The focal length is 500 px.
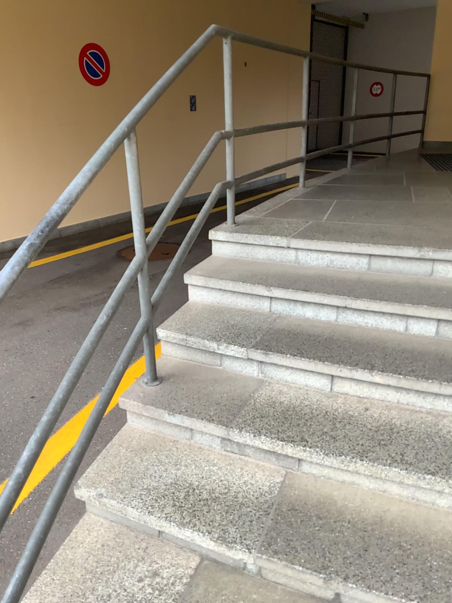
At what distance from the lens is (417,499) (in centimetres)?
154

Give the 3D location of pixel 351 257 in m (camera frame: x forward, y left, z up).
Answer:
(2.34, -0.59, 0.18)

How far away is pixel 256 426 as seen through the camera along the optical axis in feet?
5.68

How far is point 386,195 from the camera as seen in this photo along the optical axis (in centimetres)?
331

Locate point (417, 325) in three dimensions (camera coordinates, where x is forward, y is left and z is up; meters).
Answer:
(2.02, -0.77, -0.12)

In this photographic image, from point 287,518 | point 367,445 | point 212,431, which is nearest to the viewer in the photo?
point 287,518

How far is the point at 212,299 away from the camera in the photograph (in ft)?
7.70

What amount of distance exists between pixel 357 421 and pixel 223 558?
623 mm

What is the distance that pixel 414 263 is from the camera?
88.9 inches

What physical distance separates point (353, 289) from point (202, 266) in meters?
0.74

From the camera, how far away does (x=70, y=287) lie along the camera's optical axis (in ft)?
14.7

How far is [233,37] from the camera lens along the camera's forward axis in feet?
8.40

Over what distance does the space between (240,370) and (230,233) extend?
2.69 feet

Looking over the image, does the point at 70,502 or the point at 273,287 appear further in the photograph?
the point at 273,287

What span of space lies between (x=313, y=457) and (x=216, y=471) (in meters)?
0.33

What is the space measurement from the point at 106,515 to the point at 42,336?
2.10 meters

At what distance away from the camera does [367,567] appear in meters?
1.34

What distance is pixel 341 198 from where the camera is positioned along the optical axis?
3.26m

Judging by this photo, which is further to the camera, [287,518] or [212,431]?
[212,431]

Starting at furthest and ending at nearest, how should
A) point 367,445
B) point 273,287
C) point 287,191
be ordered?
point 287,191
point 273,287
point 367,445

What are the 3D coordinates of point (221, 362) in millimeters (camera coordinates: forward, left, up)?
(2072, 15, -282)

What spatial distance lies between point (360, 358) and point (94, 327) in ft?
3.21

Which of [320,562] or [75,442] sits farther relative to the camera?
[75,442]
